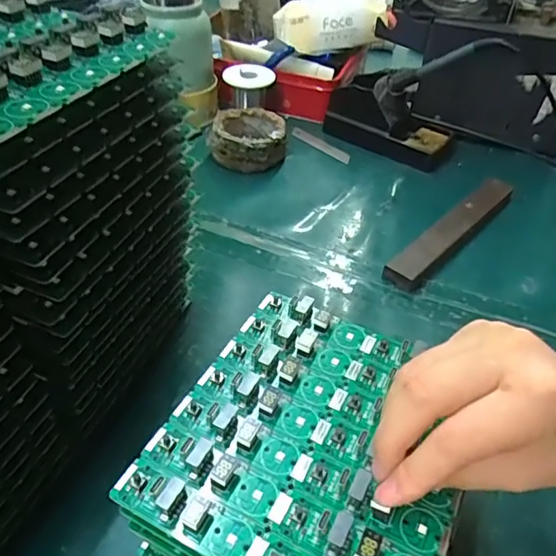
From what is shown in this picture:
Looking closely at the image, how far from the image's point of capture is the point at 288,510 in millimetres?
230

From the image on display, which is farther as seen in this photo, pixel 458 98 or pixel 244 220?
pixel 458 98

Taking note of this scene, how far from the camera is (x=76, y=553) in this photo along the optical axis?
298 millimetres

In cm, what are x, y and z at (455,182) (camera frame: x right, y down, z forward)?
(19.9, -10.7, 59.0)

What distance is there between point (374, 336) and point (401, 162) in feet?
1.23

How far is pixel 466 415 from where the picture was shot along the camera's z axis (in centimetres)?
20.5

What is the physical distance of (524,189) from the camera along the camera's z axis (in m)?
0.59

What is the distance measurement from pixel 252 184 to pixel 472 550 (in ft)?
1.36

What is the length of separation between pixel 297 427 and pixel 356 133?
46.3 centimetres

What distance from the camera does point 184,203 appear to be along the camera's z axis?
14.42 inches

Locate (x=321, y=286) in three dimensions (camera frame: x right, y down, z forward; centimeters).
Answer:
(3.9, 0.8, 47.0)

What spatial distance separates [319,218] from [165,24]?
11.01 inches

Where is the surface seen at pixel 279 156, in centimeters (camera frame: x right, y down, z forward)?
(0.1, -13.6, 59.0)

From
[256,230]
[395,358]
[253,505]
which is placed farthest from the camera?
[256,230]

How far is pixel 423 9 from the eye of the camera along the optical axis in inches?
23.43

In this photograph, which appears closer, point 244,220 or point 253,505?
point 253,505

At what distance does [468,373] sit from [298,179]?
16.94 inches

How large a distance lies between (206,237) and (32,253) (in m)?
0.27

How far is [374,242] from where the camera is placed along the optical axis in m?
0.52

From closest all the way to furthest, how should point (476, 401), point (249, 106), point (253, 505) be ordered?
1. point (476, 401)
2. point (253, 505)
3. point (249, 106)

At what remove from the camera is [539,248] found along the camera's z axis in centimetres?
53.6

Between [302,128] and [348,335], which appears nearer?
[348,335]

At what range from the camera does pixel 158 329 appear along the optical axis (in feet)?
1.32
